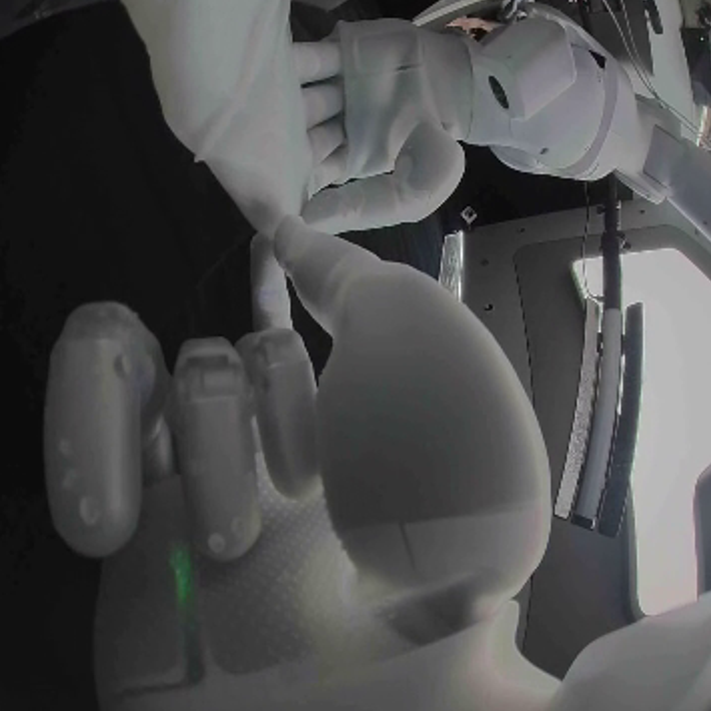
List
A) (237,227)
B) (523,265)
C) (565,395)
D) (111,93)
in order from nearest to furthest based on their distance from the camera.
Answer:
(111,93) → (237,227) → (565,395) → (523,265)

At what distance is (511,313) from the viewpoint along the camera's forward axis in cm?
199.7

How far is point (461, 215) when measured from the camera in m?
2.841

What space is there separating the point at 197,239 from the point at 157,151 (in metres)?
0.181

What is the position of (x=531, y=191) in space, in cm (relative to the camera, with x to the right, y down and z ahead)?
(193.7, -133.3, 233.5)

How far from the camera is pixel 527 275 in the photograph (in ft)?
6.896

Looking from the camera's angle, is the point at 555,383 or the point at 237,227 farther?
the point at 555,383

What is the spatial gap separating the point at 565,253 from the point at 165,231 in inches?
111.15

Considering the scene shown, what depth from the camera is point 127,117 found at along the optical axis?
31.0cm

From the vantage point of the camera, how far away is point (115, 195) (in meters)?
0.326

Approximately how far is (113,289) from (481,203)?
3234 mm

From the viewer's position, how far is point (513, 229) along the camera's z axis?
8.243 feet

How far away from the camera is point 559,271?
1919 mm

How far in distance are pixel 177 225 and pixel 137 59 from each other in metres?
0.324

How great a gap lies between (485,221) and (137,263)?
3.260 m

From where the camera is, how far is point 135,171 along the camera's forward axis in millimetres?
352

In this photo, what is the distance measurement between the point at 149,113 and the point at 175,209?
0.183 metres

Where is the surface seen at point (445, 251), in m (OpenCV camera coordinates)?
(1.050, -0.932, 2.907)

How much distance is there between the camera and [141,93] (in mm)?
321

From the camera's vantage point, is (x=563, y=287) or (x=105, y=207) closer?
(x=105, y=207)

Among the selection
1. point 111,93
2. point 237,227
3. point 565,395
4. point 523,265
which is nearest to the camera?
point 111,93

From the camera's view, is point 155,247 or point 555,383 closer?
point 155,247

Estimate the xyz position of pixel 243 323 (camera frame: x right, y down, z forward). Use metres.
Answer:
(-0.279, -0.061, 0.631)
